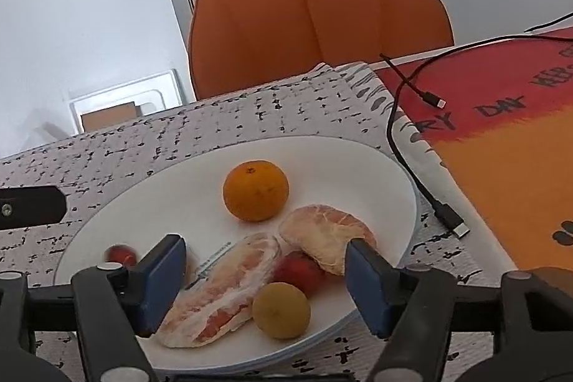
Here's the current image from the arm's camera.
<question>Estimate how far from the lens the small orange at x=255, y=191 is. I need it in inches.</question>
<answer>roughly 11.4 inches</answer>
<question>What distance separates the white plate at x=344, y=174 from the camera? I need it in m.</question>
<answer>roughly 0.289 meters</answer>
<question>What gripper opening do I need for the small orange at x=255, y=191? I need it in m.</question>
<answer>roughly 0.042 meters</answer>
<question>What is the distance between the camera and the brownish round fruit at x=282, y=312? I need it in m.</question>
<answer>roughly 0.198 meters</answer>
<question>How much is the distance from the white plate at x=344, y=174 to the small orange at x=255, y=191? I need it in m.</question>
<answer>roughly 0.057 meters</answer>
